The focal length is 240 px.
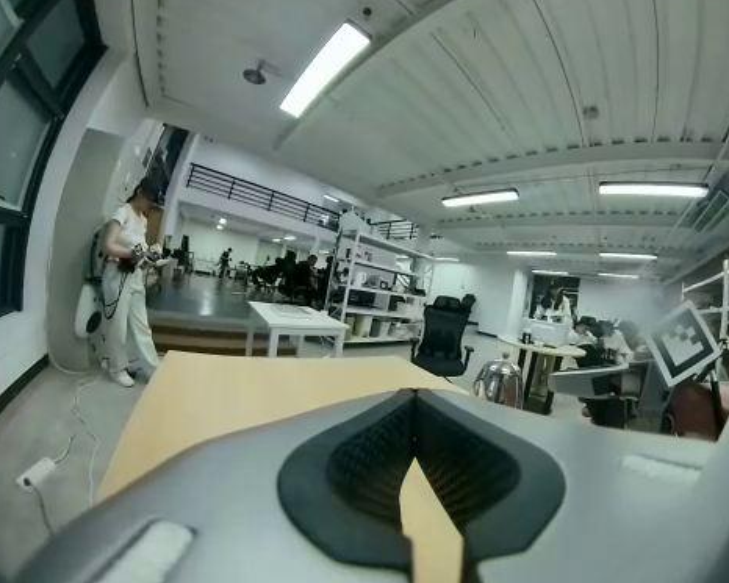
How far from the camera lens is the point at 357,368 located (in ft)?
3.109

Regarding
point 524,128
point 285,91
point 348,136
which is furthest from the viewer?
point 348,136

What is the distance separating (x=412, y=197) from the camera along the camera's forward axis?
400.6 centimetres

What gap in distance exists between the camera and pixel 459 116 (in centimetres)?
178.8

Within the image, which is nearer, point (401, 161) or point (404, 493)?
point (404, 493)

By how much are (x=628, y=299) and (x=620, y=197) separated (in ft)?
8.682

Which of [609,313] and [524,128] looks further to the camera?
[609,313]

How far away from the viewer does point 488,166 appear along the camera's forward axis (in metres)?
2.371

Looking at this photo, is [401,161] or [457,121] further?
[401,161]

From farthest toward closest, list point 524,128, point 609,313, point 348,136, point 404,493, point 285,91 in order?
point 609,313 → point 348,136 → point 285,91 → point 524,128 → point 404,493

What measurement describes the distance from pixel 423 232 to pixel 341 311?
8.214ft

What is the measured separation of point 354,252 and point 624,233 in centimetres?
492.0

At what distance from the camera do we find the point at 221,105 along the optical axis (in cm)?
222.4

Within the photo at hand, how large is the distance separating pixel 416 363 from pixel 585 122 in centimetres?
278.2

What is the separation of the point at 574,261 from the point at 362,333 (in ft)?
15.174

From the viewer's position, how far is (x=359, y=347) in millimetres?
3780

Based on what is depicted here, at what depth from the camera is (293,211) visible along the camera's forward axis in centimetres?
495.3

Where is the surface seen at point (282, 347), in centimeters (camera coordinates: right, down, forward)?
(-96.7, 65.7, 274.4)

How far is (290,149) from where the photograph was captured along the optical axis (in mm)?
3080

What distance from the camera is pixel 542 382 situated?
239.8 centimetres

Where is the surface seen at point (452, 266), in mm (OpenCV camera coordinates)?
(2091, -594, 5298)

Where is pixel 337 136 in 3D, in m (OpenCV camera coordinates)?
(-0.403, -1.918, 2.634)

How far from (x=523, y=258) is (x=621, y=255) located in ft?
6.922
